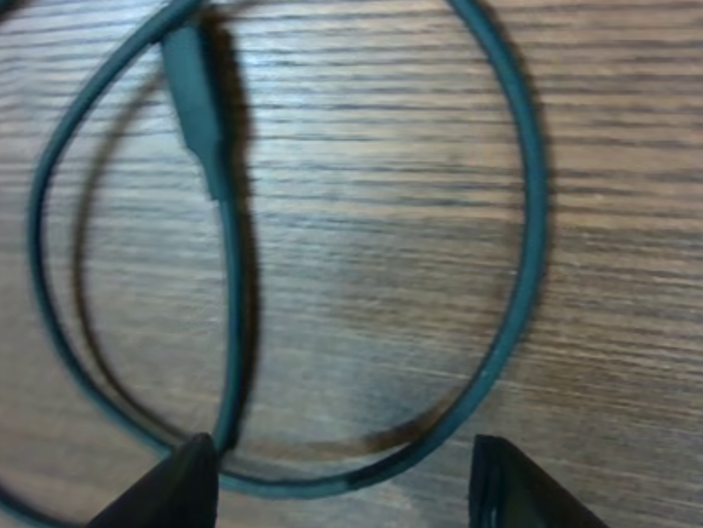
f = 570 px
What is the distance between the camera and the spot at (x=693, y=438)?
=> roughly 10.4 cm
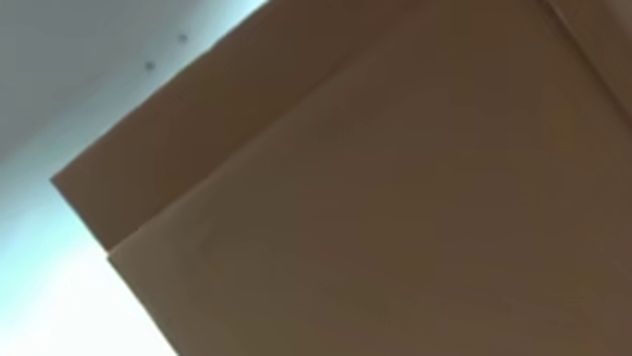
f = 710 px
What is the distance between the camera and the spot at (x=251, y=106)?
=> roughly 99.1 cm
